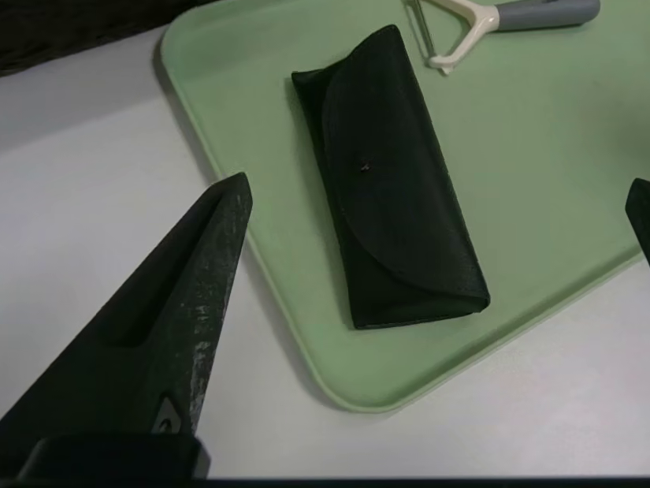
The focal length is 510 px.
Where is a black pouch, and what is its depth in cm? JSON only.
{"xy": [388, 180], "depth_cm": 26.9}
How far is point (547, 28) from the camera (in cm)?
37.8
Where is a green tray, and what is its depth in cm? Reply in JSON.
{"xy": [603, 158], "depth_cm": 34.4}
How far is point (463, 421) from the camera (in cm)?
26.8
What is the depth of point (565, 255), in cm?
31.2
